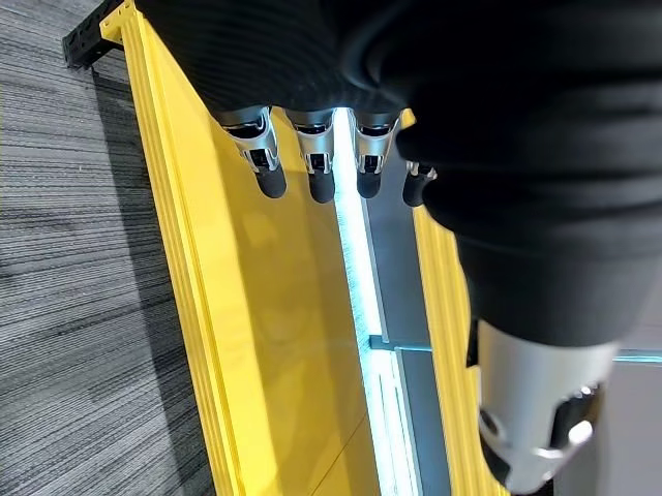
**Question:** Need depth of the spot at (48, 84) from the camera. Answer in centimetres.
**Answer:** Around 47.4 centimetres.

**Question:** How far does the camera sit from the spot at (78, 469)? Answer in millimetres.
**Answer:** Around 466 millimetres.

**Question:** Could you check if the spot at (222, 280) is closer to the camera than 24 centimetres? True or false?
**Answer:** False.

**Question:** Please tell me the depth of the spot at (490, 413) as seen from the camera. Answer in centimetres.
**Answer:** Around 7.0 centimetres.

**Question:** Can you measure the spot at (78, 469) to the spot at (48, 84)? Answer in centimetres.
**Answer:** Around 56.9 centimetres.

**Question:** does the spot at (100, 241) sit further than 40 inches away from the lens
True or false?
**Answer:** False.

